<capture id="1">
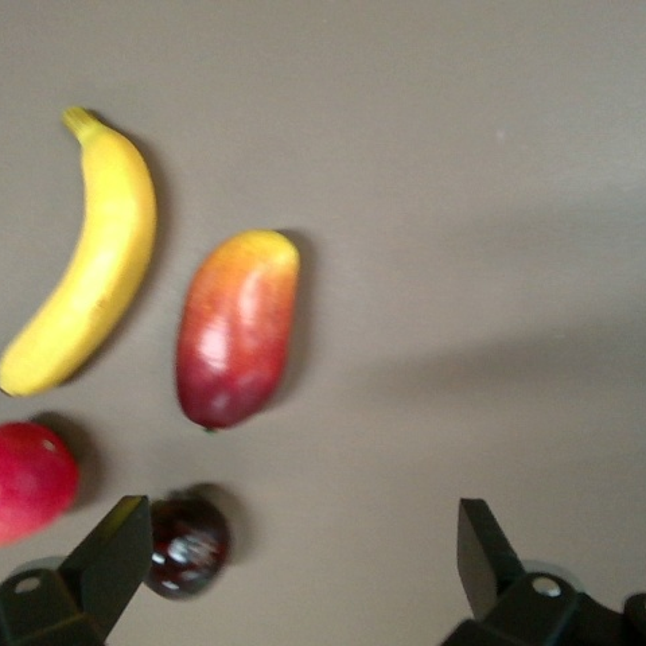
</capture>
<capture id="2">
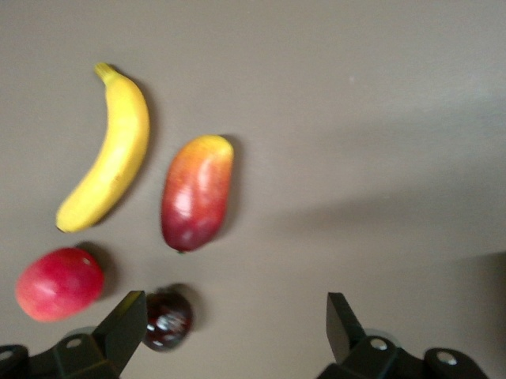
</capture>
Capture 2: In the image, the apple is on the left.
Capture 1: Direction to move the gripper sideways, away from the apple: right.
